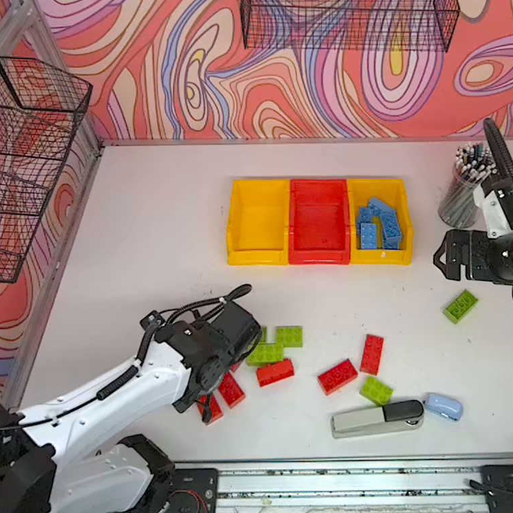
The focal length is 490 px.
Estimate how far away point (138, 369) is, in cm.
54.0
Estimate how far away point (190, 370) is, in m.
0.579
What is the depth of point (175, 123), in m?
1.245
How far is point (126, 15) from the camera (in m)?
1.028
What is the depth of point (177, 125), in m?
1.256
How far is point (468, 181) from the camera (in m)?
0.970
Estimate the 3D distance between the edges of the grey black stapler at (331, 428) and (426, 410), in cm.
15.4
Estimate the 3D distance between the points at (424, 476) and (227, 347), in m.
0.395
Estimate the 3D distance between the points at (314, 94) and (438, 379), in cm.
68.2
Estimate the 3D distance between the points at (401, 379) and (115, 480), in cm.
47.9
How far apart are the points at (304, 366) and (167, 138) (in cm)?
70.0
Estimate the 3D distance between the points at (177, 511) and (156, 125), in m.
0.845
